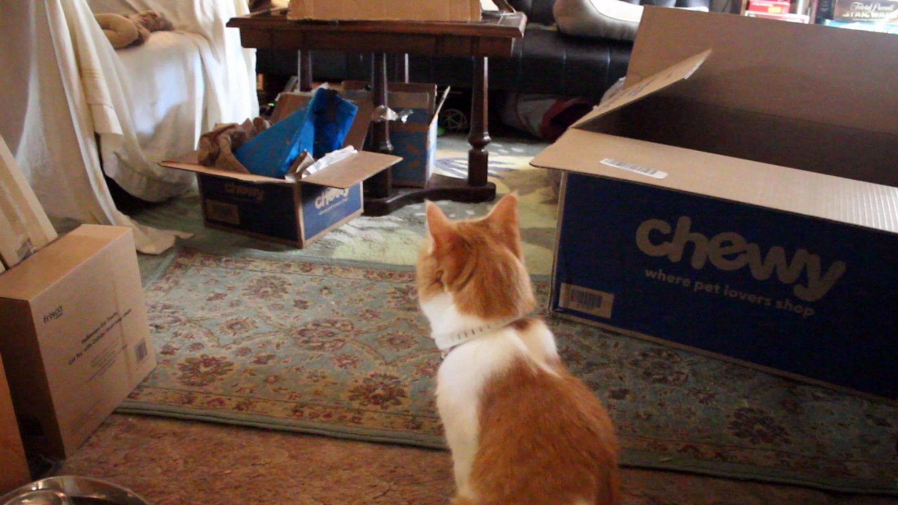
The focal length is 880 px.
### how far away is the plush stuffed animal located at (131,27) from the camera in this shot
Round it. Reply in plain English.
7 feet.

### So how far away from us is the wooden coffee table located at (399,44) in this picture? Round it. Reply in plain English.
Its depth is about 7 feet.

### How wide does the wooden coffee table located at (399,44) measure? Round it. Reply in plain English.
Something like 2 feet.

